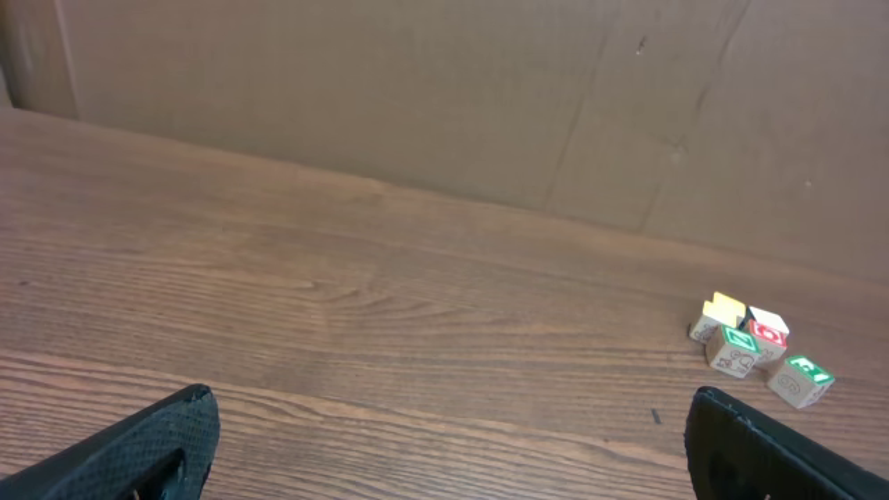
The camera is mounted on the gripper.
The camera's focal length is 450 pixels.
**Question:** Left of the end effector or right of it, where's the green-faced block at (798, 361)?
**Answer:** right

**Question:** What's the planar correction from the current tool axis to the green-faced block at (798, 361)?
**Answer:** right: 30.2 centimeters / down: 18.2 centimeters

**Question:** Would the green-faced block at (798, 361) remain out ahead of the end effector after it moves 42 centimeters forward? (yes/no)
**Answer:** no

